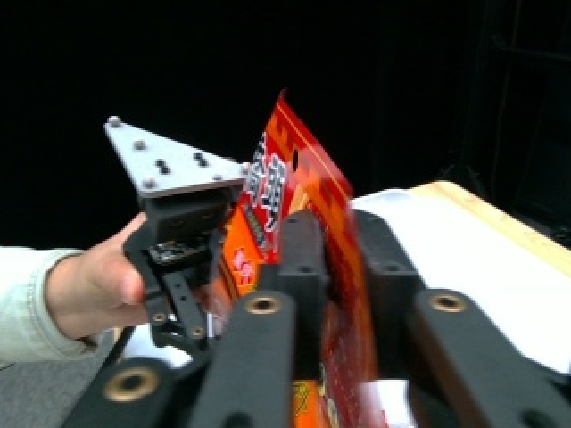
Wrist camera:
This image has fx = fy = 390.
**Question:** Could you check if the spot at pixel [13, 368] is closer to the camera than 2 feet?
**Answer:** no

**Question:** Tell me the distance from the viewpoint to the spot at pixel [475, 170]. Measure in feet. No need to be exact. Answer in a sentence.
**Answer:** I'd estimate 5 feet.

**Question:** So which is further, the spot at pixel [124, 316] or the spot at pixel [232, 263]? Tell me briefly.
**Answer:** Probably the spot at pixel [124, 316].

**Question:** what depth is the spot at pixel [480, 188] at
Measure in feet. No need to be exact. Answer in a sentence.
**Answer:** The camera is 5 feet from the spot at pixel [480, 188].

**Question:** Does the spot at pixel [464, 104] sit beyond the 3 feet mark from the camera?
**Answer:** yes

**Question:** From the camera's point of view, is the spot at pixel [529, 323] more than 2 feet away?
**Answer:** no

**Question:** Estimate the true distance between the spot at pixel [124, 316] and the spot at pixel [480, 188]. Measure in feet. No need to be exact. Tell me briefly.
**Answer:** Roughly 5 feet.

